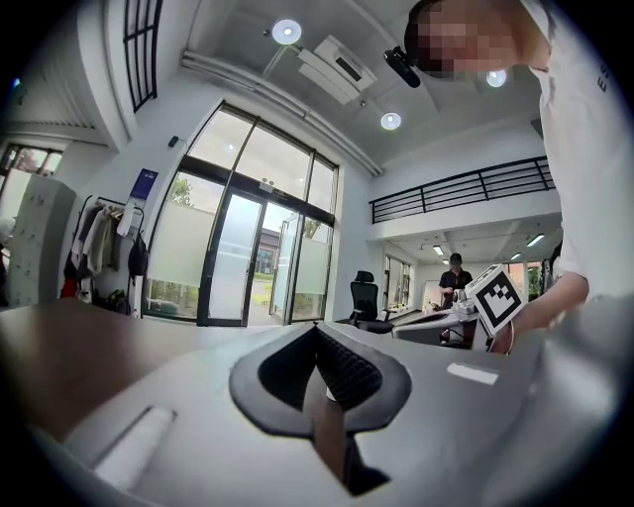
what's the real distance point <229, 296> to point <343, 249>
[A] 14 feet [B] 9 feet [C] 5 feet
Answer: [B] 9 feet
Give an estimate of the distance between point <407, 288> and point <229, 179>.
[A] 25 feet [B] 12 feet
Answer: [A] 25 feet
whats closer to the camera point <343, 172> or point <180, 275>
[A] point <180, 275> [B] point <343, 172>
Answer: [A] point <180, 275>
